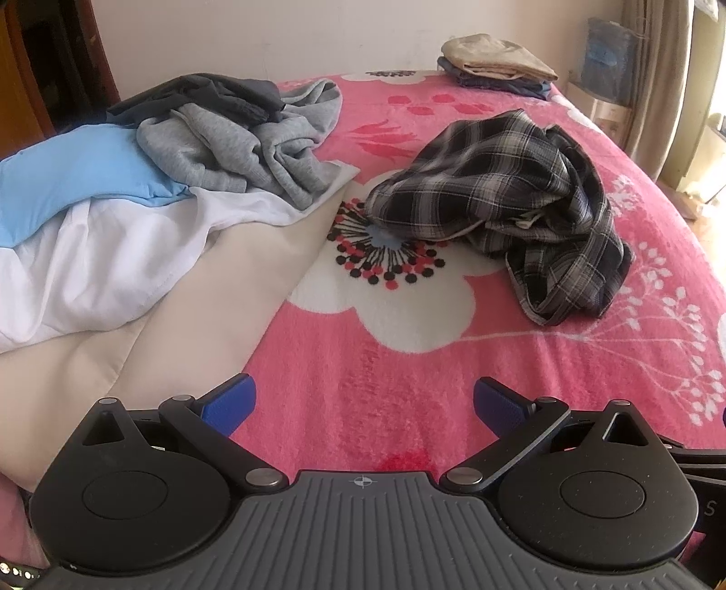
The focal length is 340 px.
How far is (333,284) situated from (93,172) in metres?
0.237

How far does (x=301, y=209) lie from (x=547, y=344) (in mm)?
257

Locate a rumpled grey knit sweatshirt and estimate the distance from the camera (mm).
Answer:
[240,145], 278 mm

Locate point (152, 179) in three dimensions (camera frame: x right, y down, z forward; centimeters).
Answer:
(-18.7, -11.1, 25.1)

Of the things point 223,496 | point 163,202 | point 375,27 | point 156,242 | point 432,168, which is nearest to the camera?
point 223,496

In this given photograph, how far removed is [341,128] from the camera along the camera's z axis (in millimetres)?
477

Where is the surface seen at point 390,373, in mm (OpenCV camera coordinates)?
(20, 50, 252)

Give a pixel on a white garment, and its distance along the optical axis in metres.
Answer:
(113, 258), 0.194 metres

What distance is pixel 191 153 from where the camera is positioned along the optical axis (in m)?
0.267

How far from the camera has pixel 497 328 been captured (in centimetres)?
26.8

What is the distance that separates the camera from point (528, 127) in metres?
0.269

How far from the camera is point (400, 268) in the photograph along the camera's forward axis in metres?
0.307

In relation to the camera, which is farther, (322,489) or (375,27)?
(375,27)

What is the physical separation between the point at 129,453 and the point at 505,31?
1683 millimetres

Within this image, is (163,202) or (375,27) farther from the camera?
(375,27)

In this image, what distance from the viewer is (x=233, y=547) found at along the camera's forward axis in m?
0.044

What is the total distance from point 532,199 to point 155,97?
384 millimetres

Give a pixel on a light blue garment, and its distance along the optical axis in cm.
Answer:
(81, 172), 19.5 cm

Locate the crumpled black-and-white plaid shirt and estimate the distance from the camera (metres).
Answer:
[499, 199], 0.255 metres

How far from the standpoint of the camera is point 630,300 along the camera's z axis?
26.6cm

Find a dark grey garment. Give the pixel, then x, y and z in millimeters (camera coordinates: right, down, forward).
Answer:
[204,97], at (-153, -199, 263)

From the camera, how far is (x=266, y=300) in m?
0.265

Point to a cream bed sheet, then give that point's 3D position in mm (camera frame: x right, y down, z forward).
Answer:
(204, 308), at (-109, 3, 220)
